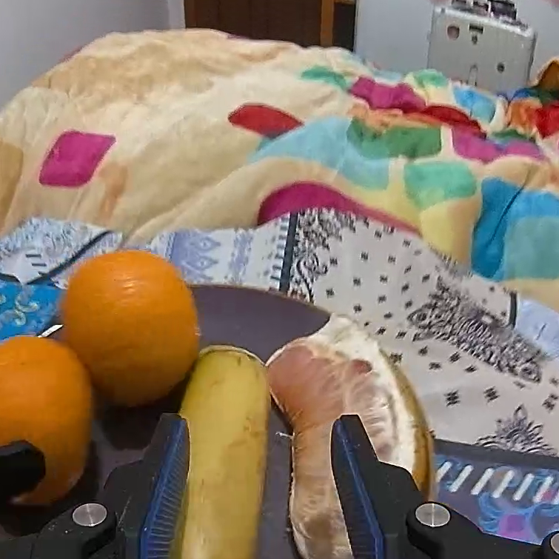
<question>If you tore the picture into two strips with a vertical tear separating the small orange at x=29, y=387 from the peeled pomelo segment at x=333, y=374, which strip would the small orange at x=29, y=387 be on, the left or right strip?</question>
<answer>left</answer>
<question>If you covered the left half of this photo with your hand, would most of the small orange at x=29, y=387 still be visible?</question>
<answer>no</answer>
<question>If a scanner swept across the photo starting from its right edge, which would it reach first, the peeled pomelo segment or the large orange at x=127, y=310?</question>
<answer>the peeled pomelo segment</answer>
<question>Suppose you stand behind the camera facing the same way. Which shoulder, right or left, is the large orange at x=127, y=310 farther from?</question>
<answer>right</answer>
